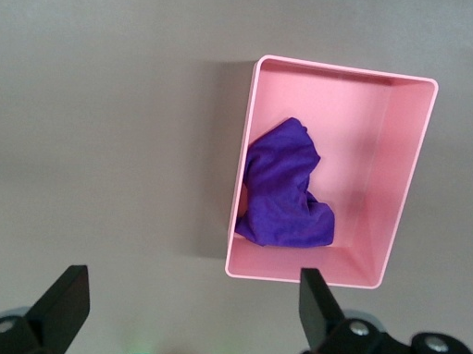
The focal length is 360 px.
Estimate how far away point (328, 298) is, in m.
0.123
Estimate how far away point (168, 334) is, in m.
0.672
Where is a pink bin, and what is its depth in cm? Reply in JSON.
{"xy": [396, 190], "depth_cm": 52.7}
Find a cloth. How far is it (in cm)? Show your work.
Position in the image: (283, 190)
Opposite edges: (284, 247), (289, 119)
Apparent span = sqrt((289 - 284)^2 + (247 - 119)^2) = 128 px
True span: about 21.2 cm
Depth = focal length * true span / apparent span = 360 * 21.2 / 128 = 59.6 cm
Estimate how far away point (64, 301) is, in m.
0.126
